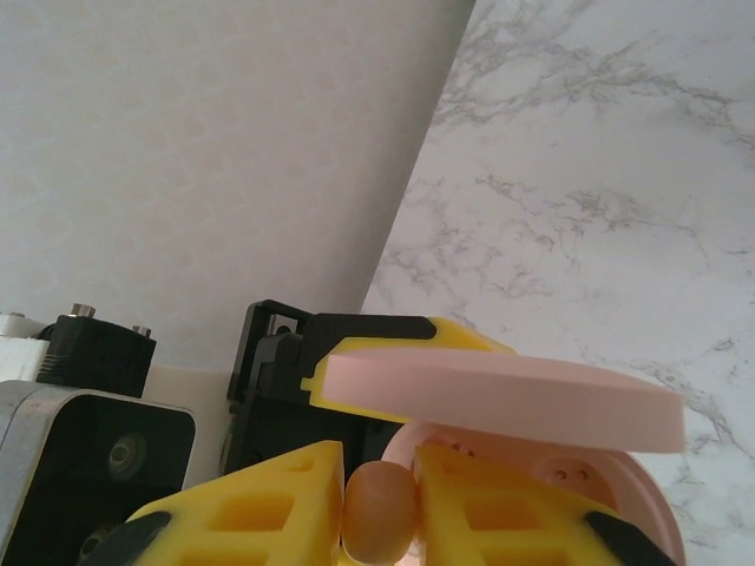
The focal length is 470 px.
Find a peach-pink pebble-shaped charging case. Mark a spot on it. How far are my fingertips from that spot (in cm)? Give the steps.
Where the fingertips would meet: pixel (379, 463), depth ≈ 9.3 cm
Peach-pink pebble-shaped charging case: pixel (559, 421), depth ≈ 5.7 cm
Forward = object depth - fingertip depth = 5.7 - 9.3 = -3.6 cm
Right of the fingertips ≈ 2.2 cm
Down from the fingertips ≈ -1.9 cm
Total distance = √(forward² + right² + down²) = √((-3.6)² + 2.2² + (-1.9)²) = 4.6 cm
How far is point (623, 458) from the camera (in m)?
0.080
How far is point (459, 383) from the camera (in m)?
0.063
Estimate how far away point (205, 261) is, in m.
0.640
